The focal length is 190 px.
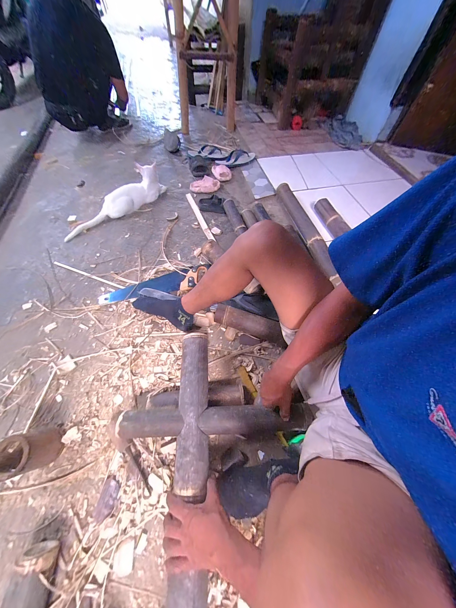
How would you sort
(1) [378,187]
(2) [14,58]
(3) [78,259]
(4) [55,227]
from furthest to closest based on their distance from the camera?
(2) [14,58]
(1) [378,187]
(4) [55,227]
(3) [78,259]

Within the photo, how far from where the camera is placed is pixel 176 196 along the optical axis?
3.600ft

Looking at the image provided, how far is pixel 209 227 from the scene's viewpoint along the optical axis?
100.1cm

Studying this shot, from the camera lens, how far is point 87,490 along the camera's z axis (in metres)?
0.49

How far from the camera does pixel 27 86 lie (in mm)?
1536

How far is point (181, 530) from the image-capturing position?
37.9 centimetres

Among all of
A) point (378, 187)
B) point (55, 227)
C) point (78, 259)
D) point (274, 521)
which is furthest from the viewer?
point (378, 187)

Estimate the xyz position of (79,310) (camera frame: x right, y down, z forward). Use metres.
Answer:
(-0.574, 0.025, 0.748)

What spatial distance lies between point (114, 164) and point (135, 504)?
5.271 feet

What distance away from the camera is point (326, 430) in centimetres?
34.1

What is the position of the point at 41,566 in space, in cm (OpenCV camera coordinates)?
(-37.6, 52.9, 39.0)

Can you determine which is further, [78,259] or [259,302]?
[78,259]

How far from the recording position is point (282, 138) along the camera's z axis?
1.36 meters

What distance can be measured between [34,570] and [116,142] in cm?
183.7

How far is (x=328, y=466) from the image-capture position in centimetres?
25.9

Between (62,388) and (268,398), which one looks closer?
(268,398)

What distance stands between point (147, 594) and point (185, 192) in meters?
1.45

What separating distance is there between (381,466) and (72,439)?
705 mm

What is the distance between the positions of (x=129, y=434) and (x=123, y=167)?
142.8 centimetres

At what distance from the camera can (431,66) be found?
46.83 inches

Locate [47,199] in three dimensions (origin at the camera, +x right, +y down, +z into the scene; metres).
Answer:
(-0.962, -0.560, 1.034)

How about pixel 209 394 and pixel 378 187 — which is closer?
pixel 209 394

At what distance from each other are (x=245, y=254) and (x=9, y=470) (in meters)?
0.73
